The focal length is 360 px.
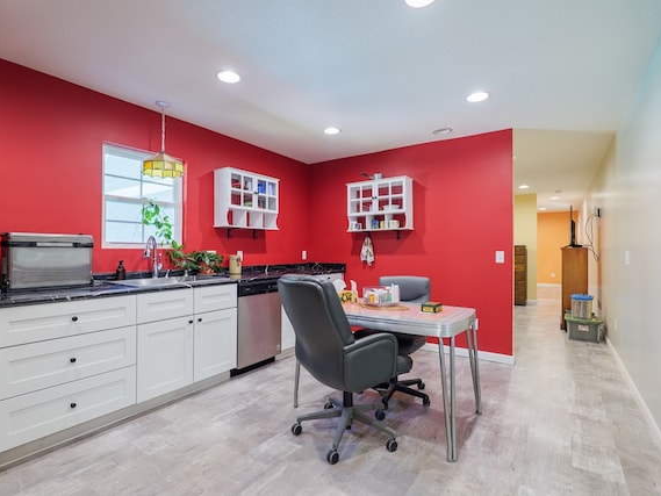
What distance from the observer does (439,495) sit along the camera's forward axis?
69.7 inches

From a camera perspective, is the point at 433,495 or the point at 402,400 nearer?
the point at 433,495

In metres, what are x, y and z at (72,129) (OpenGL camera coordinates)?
(-2.00, 0.92, -2.73)

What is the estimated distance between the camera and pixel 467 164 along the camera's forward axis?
4.16 metres

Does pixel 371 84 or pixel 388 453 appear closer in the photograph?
pixel 388 453

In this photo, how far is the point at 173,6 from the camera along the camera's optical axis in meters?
1.91

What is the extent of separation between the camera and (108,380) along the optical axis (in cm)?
230

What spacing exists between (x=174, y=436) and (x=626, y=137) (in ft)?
14.2

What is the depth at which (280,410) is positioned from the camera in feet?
8.72

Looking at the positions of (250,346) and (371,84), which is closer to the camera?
(371,84)

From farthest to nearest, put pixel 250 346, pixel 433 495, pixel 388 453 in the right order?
pixel 250 346
pixel 388 453
pixel 433 495

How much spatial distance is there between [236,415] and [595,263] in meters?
6.19

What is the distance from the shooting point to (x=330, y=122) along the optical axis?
368cm

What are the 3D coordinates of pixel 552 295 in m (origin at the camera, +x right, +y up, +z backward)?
(5.76, -1.24, -9.79)

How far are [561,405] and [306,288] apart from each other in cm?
228

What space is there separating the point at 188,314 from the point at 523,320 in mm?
5684

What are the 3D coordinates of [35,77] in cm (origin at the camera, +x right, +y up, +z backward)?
(-213, 123, -253)

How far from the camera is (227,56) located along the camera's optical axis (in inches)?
94.3

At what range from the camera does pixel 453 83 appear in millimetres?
2825

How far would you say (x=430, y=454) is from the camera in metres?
2.13

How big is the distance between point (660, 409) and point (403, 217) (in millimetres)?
2848

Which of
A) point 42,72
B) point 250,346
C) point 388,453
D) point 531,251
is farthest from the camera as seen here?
point 531,251

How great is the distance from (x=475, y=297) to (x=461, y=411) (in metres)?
1.68
